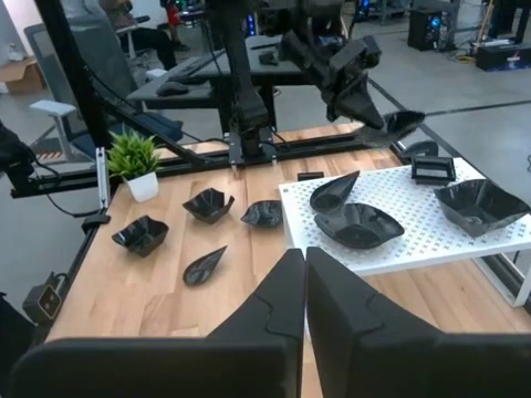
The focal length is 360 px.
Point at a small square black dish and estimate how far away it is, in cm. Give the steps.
Position in the image: (479, 206)
Edges: (446, 217), (509, 193)
Size in pixels = √((509 - 446)² + (217 - 193)²) = 67 px
Physical size ≈ 9.1 cm
Distance = focal length · physical size / size in pixels = 360 · 9.1 / 67 = 48.9 cm
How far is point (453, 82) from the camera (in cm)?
369.0
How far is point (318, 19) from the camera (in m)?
0.504
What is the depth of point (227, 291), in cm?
60.0
